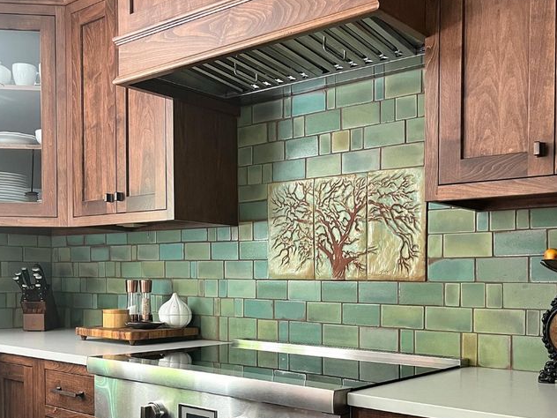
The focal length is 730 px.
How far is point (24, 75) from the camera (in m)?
3.25
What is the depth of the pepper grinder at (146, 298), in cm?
291.4
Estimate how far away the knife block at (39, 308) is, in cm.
345.3
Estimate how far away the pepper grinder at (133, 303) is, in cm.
292.8
